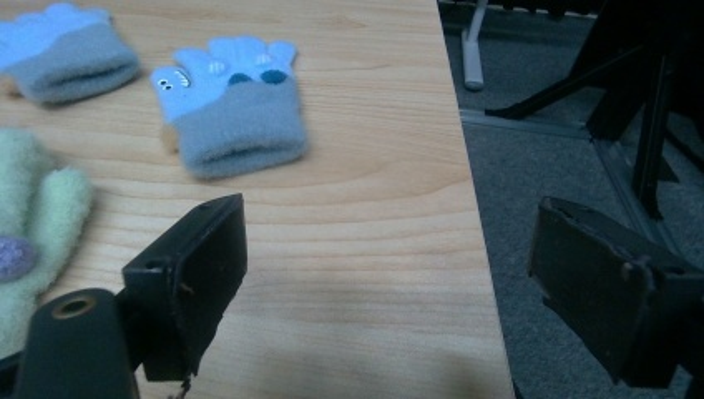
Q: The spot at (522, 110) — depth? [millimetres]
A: around 1254 millimetres
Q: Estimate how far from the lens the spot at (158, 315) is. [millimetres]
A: around 63 millimetres
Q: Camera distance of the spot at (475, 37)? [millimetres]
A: around 1622 millimetres
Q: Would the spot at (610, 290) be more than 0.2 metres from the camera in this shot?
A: no
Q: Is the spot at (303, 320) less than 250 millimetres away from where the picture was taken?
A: yes
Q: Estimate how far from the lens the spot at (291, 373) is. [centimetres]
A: around 11.2 centimetres
